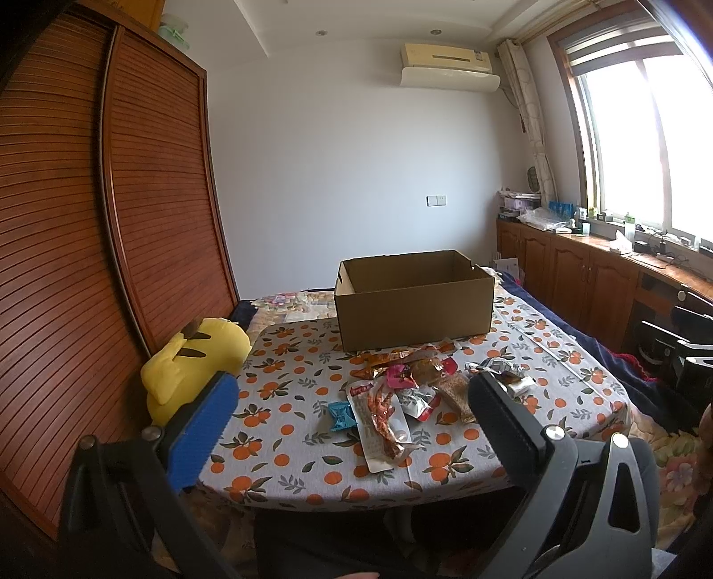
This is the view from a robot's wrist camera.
(1) Distance of the spot at pixel (324,255) from the lens (m)? Format: JSON
Solution: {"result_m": 2.30}
(2) What's the distance from my viewpoint to the spot at pixel (531,312) (m)? Format: JSON
Solution: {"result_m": 0.56}
(3) Find the distance between the spot at pixel (271,237) and the camera. Answer in m. Format: JSON
Solution: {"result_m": 2.22}
